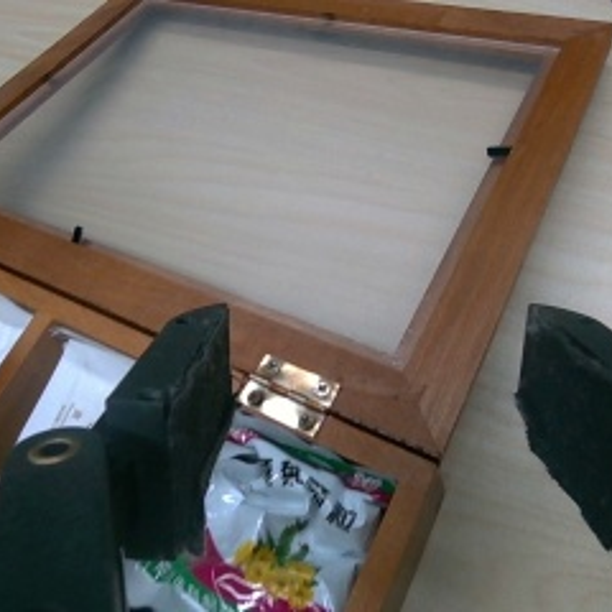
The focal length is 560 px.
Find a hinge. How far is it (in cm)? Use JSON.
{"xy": [289, 393], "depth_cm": 14.5}
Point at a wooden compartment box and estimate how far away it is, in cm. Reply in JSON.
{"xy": [87, 151], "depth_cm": 28.3}
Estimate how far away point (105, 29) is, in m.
0.290
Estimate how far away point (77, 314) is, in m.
0.173
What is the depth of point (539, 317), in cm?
9.2
